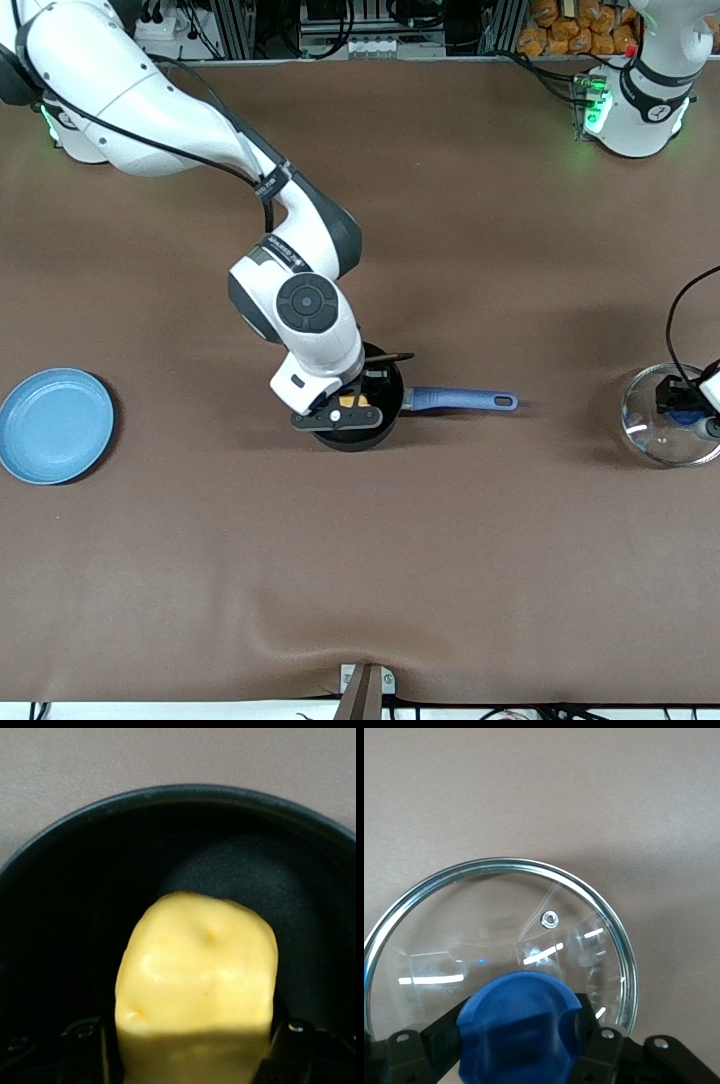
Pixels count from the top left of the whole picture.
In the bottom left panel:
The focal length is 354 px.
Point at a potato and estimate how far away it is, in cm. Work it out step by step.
Location: (199, 979)
Endpoints: (115, 987), (274, 987)
Size in pixels = 274 - 115 = 159 px
True size: about 5.4 cm
Distance from the camera = focal length * true size / size in pixels = 354 * 5.4 / 159 = 12.0 cm
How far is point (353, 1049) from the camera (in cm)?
10.3
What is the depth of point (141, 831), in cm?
17.0
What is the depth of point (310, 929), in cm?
18.2
